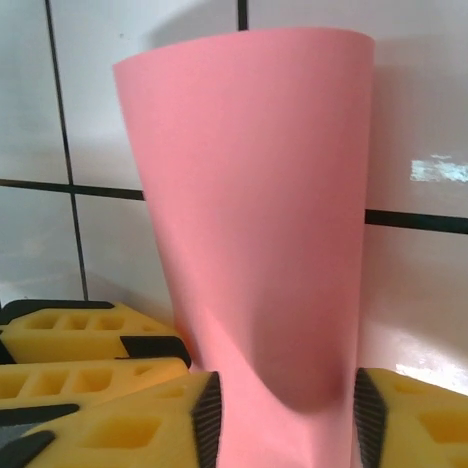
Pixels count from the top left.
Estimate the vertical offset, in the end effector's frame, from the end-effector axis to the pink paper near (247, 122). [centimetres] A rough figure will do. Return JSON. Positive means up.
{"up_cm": 6}
